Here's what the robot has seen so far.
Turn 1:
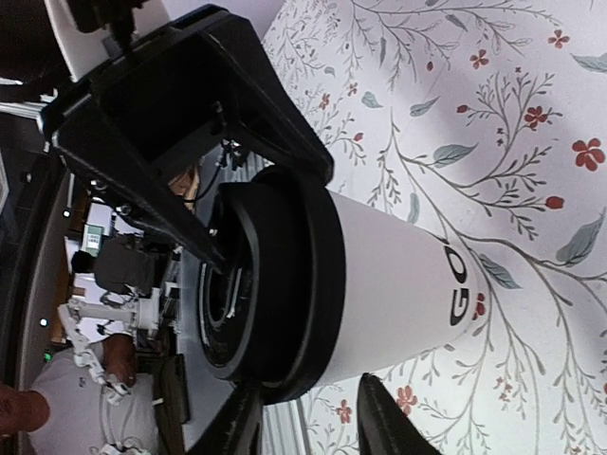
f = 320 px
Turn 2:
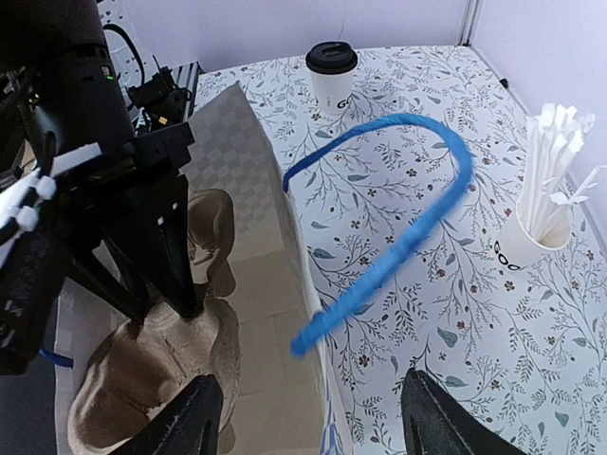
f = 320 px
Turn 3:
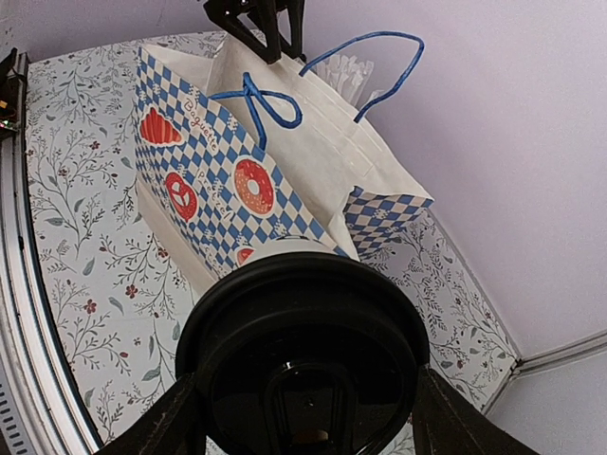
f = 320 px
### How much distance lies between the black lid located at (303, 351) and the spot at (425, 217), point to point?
0.632 meters

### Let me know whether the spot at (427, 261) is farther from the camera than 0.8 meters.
no

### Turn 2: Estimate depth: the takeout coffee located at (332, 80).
0.498 meters

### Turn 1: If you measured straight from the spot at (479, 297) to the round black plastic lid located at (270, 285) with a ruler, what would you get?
0.118 meters

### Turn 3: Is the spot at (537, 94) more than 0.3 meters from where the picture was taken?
yes

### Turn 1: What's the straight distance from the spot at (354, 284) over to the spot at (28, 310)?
4.263 meters

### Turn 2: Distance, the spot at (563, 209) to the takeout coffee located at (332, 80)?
0.394 meters

